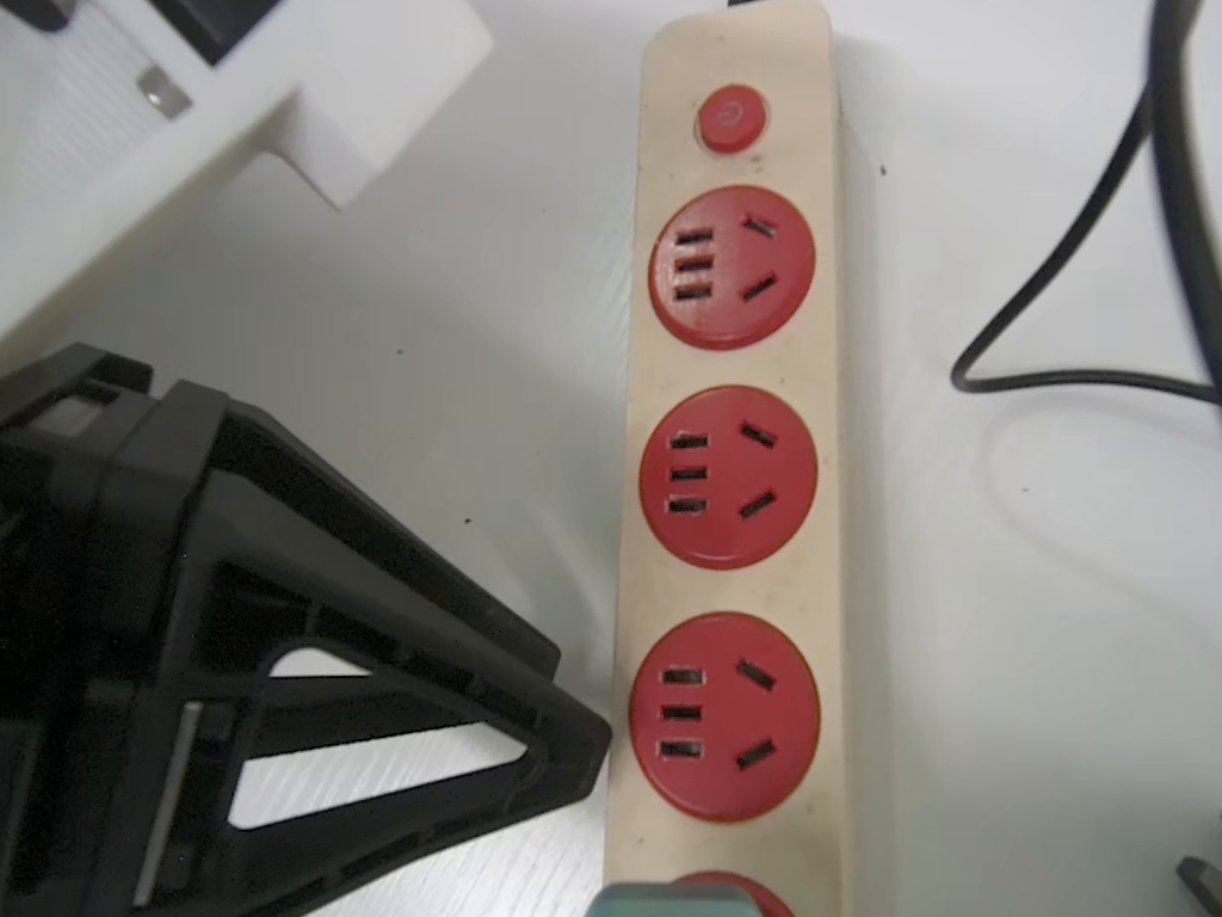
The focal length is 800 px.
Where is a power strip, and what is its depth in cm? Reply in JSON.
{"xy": [727, 752], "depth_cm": 15.6}
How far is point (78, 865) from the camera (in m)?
0.097
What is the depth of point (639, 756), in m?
0.161
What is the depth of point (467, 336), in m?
0.233
